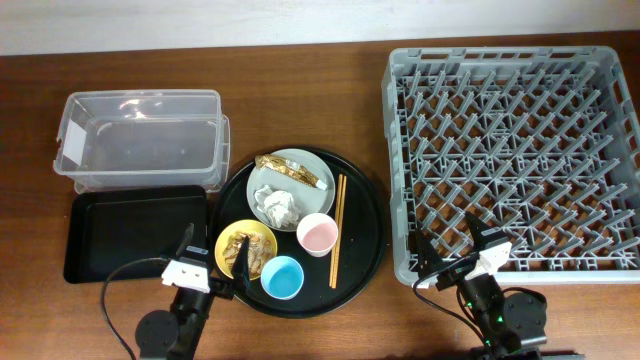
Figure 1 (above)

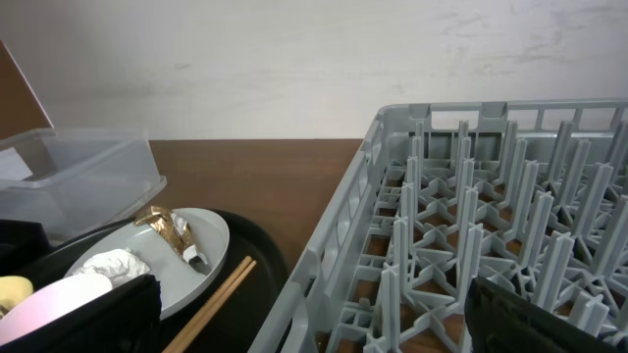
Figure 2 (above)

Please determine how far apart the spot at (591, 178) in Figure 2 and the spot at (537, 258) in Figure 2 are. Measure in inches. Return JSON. {"value_in": 3.5}
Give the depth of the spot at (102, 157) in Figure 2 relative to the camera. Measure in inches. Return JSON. {"value_in": 17.7}
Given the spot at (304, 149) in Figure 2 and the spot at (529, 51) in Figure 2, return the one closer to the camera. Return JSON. {"value": "spot at (529, 51) in Figure 2"}
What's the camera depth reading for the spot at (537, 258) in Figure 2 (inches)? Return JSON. {"value_in": 11.0}
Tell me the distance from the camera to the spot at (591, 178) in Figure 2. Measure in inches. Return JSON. {"value_in": 11.3}
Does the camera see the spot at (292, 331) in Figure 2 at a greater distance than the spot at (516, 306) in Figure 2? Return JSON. {"value": true}
